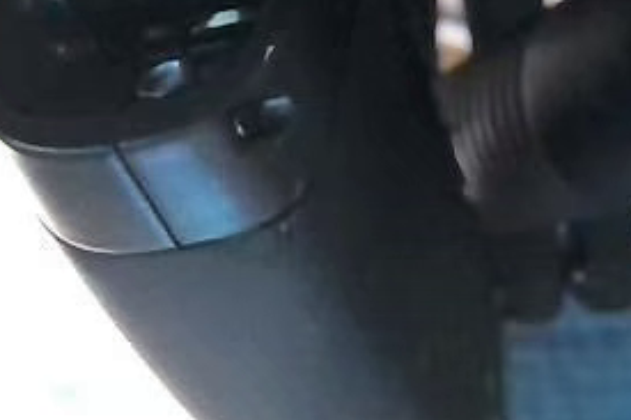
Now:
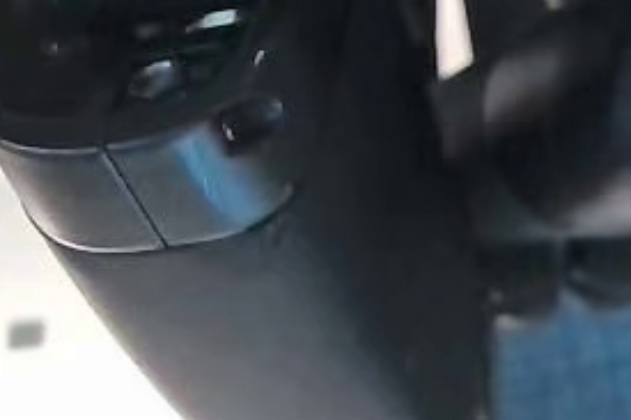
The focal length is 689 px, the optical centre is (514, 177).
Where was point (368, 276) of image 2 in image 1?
on the gripper
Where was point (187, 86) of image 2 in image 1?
on the gripper
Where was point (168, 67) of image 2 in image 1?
on the gripper
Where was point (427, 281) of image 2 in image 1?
on the gripper
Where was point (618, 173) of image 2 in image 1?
moved
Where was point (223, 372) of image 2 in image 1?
on the gripper
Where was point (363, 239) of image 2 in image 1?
on the gripper
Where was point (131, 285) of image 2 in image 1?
on the gripper
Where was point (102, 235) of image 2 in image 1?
on the gripper
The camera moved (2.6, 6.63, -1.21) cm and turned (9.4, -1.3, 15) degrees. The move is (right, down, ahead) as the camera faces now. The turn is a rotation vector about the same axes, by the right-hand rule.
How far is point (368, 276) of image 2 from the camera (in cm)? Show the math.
Match in image 1: it moves with the camera, so can't triangulate
Estimated depth ≈ 6.7 cm
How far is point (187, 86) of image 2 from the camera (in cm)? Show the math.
Match in image 1: it moves with the camera, so can't triangulate
Estimated depth ≈ 5.4 cm
